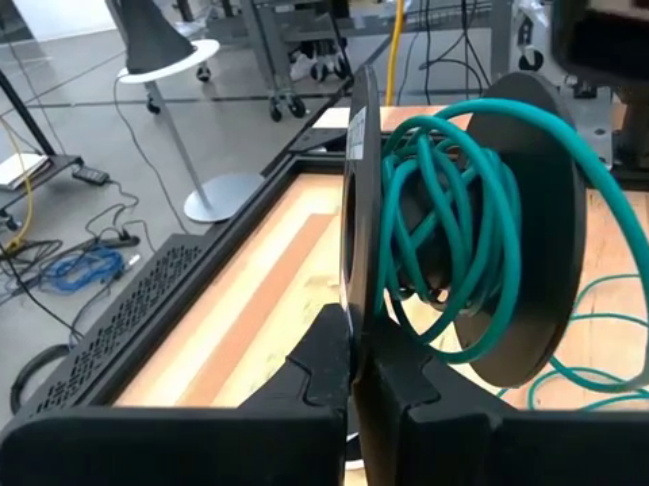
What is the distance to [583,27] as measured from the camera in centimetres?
14.9

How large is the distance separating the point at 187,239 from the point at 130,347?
462 millimetres

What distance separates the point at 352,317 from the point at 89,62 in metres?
4.869

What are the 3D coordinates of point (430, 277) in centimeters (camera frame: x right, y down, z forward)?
(2.7, 0.9, 11.1)

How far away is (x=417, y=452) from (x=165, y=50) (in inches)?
67.74

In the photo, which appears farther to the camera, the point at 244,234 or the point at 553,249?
the point at 244,234

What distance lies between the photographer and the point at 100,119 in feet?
10.490

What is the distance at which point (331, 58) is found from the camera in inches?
109.16

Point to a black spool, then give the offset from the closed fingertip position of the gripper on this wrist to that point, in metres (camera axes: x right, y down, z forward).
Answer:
[523,231], offset (0.043, -0.023, 0.001)

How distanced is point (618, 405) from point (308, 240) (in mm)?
281

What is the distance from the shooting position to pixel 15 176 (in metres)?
2.217

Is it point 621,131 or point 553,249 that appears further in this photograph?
point 621,131

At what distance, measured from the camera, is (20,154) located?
2.387 metres

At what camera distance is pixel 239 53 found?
3.780 metres

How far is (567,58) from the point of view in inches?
6.04

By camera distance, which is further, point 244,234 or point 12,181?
point 12,181

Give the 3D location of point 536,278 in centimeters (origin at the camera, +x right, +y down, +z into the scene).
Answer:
(5.0, 0.9, 10.6)

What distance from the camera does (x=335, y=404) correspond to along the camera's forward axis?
59mm
